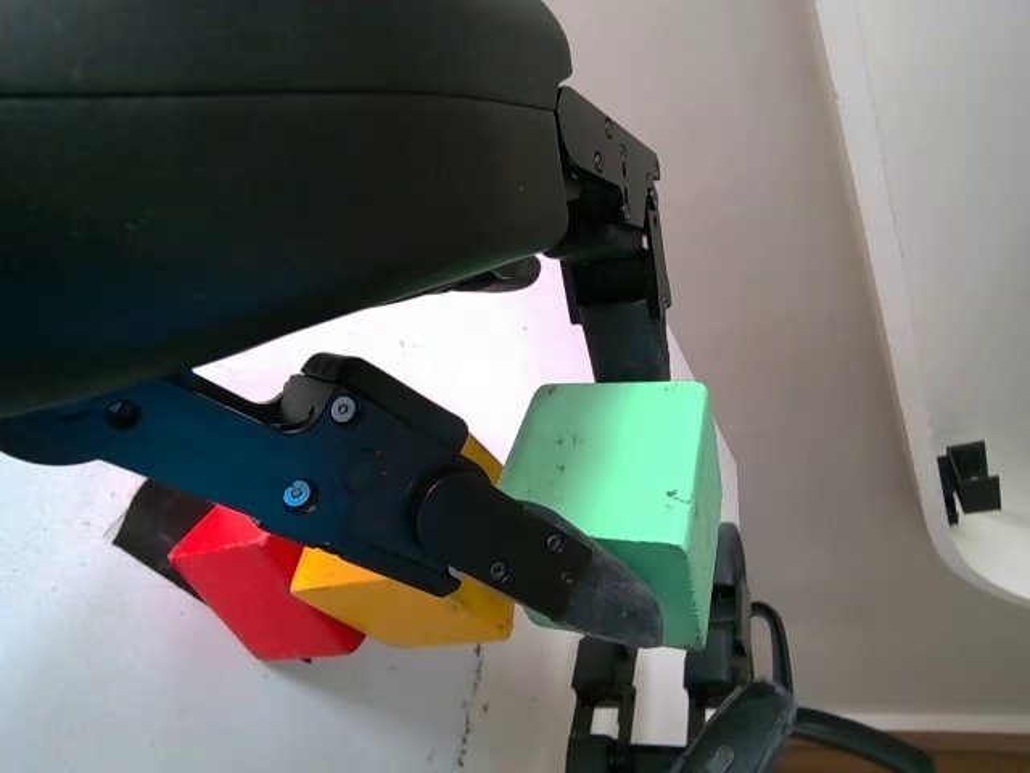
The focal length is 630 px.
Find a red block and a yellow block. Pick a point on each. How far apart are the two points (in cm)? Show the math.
Red block: at (237, 564), depth ≈ 17.4 cm
Yellow block: at (395, 612), depth ≈ 17.0 cm
Offset across the image ≈ 4.6 cm
Depth offset = 17.4 - 17.0 = 0.4 cm
Straight-line distance = √(offset across the image² + depth offset²) = √(4.6² + 0.4²) = 4.6 cm
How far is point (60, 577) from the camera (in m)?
0.16
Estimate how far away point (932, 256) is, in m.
0.57
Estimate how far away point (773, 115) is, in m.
0.48
